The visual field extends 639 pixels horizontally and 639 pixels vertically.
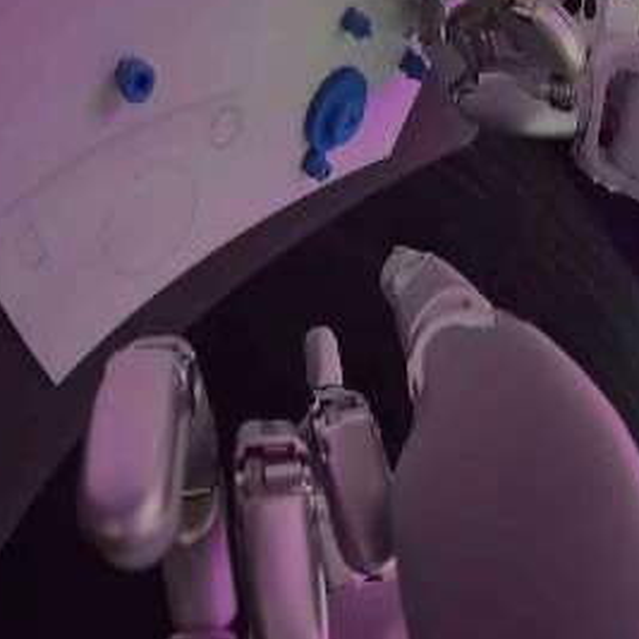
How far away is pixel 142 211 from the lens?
18.1 cm

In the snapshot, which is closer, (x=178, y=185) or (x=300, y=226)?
(x=178, y=185)

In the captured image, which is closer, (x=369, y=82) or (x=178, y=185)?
(x=178, y=185)

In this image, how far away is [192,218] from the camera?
8.60 inches

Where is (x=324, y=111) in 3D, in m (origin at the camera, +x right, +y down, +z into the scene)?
(-0.002, -0.126, 0.235)

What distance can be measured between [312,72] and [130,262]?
6.03 inches

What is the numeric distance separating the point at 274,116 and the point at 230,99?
0.04 meters

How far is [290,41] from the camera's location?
18.0 cm

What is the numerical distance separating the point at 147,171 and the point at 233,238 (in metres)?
0.12

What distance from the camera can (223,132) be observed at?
0.19 meters

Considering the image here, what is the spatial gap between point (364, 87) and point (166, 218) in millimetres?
169

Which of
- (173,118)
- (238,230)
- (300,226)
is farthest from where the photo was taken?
(300,226)

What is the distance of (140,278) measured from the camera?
0.683 ft

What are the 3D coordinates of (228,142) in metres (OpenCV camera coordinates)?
(-0.061, -0.091, 0.202)

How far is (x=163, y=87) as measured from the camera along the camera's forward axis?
14.3 centimetres

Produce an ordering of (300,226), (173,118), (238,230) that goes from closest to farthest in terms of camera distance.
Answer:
(173,118) < (238,230) < (300,226)

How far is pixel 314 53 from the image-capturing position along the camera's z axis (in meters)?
0.20

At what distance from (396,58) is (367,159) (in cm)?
11.1

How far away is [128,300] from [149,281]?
0.02m

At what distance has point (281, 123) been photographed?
227mm

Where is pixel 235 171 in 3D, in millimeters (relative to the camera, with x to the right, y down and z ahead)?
(-61, -83, 224)

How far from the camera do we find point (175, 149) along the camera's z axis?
0.571ft
